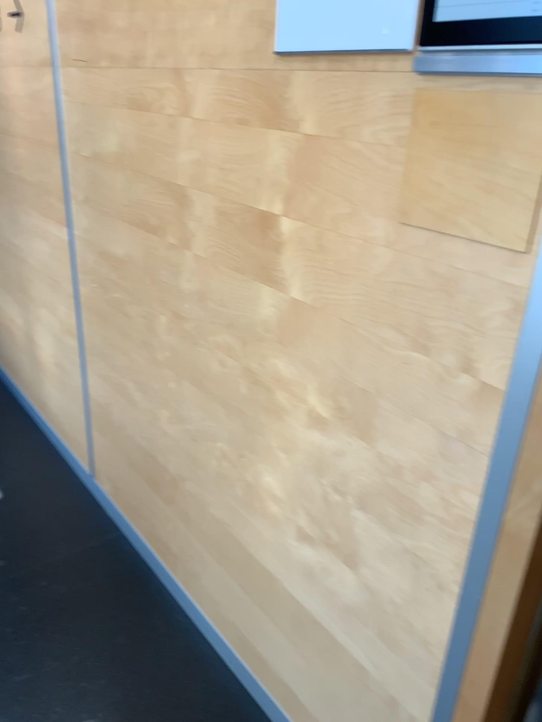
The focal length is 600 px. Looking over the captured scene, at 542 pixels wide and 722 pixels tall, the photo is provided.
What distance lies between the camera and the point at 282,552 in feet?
4.54

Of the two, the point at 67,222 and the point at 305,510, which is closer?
the point at 305,510

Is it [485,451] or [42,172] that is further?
[42,172]

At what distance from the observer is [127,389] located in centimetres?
195

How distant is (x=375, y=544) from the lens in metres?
1.09

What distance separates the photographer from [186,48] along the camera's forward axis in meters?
1.24

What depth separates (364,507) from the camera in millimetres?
1095

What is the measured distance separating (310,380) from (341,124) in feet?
1.51

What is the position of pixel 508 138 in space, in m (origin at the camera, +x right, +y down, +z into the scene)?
(0.29, -0.26, 0.73)

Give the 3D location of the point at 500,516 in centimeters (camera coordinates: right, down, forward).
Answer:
(33, 23, 85)

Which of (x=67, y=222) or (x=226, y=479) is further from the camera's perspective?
(x=67, y=222)

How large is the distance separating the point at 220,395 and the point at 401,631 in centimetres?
66

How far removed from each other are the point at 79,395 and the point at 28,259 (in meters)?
0.74

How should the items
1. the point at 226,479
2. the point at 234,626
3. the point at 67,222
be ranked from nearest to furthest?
the point at 226,479 < the point at 234,626 < the point at 67,222

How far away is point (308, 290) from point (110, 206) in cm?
90

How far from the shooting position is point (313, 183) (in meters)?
1.02

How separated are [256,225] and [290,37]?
1.12 feet

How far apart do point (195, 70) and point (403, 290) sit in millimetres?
690

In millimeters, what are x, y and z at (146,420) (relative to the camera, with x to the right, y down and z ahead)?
(-386, 211, 1883)

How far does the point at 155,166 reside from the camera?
4.89ft

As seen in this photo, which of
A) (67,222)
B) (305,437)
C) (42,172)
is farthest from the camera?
(42,172)

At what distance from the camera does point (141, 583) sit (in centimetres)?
200

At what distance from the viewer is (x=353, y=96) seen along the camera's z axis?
0.91 m
